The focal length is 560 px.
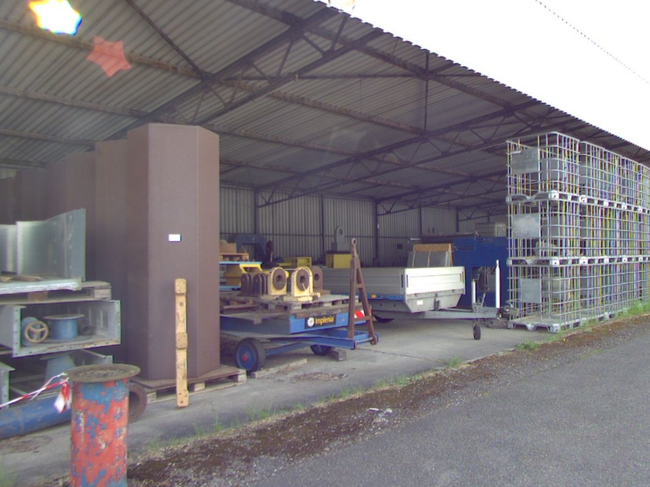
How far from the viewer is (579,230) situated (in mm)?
11499

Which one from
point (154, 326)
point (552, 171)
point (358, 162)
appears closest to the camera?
point (154, 326)

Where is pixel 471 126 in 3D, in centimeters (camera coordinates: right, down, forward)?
(439, -337, 1644)

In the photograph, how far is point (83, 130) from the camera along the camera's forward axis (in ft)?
48.1

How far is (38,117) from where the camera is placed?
1342 cm

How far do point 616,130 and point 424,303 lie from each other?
19.9 feet

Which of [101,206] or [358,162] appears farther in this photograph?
[358,162]

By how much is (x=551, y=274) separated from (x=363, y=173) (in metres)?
12.4

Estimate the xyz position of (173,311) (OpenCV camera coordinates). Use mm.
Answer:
(-1520, 660, 5680)

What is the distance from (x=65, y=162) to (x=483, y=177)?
21155mm

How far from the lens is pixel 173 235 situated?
573 cm

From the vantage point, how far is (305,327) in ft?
21.9

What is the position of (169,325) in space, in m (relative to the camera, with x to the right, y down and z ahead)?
(-1.55, 0.80, 5.66)

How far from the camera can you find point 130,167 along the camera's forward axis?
5947mm

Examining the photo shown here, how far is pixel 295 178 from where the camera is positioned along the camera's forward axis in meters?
22.5

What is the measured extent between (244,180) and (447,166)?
8180mm

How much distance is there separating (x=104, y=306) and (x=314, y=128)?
411 inches

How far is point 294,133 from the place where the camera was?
16261 mm

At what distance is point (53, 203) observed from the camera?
26.1 feet

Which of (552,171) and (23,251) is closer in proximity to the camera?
(23,251)

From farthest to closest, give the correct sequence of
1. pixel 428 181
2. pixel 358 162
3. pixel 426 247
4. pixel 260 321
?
pixel 428 181 > pixel 358 162 > pixel 426 247 > pixel 260 321

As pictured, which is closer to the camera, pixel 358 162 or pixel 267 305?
pixel 267 305

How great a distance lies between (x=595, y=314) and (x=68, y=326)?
9.24m
